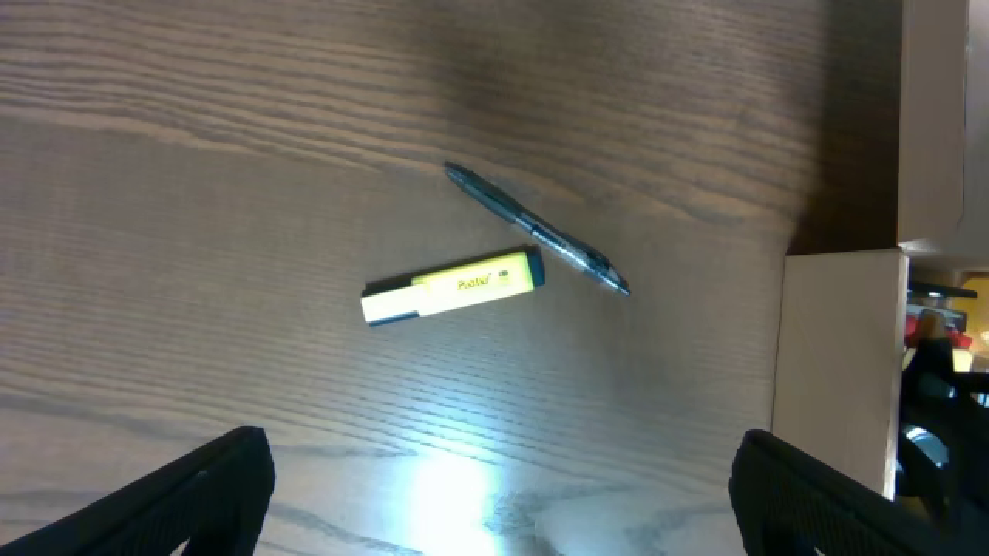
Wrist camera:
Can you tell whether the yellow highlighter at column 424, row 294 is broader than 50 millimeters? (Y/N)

N

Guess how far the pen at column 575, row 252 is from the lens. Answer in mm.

323 millimeters

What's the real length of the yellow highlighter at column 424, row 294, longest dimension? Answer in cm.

11.6 centimeters

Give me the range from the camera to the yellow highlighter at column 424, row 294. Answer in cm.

31.7 centimeters

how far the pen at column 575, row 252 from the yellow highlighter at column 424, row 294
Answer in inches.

3.9 inches

